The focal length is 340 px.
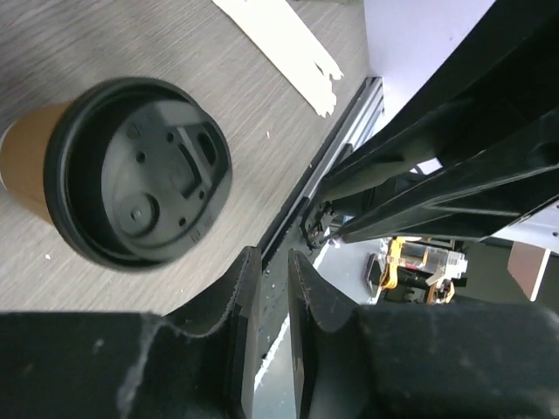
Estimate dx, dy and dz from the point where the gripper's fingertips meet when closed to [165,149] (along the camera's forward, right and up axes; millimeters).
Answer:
(-4, -46, 44)

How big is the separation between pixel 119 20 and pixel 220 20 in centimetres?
10.3

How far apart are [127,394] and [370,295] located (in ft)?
3.114

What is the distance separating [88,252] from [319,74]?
0.413 meters

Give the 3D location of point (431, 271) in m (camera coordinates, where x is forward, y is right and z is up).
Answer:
(0.906, 0.402, -0.161)

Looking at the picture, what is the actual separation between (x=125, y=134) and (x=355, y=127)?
547 millimetres

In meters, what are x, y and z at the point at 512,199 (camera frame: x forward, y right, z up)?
(0.153, 0.105, 0.005)

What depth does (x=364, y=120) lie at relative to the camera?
665 millimetres

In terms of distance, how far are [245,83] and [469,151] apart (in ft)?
0.777

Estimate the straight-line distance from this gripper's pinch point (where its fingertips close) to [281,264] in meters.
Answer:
0.321

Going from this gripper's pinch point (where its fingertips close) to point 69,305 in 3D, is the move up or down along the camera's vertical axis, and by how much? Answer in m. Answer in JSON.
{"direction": "down", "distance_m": 0.044}

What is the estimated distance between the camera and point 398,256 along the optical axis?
970mm

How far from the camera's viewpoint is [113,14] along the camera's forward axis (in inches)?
8.59

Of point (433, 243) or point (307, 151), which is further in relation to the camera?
point (433, 243)

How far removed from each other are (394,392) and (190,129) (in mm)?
146

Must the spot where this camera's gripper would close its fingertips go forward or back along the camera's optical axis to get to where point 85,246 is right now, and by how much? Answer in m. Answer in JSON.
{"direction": "back", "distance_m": 0.021}

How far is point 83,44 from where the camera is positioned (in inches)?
8.12

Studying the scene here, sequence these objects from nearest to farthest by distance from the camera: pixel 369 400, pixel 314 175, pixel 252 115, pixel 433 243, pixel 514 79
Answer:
pixel 369 400
pixel 514 79
pixel 252 115
pixel 314 175
pixel 433 243

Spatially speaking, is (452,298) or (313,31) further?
(452,298)

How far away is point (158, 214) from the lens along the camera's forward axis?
5.83 inches

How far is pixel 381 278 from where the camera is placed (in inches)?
37.72

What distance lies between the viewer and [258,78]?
36.0 centimetres

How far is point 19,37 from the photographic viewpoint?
179 millimetres

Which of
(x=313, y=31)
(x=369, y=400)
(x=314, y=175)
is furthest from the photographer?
(x=314, y=175)

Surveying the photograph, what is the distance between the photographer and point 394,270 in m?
1.028

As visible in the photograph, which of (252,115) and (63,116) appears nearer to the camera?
(63,116)

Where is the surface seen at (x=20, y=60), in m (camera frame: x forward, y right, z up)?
(0.181, -0.138, 0.080)
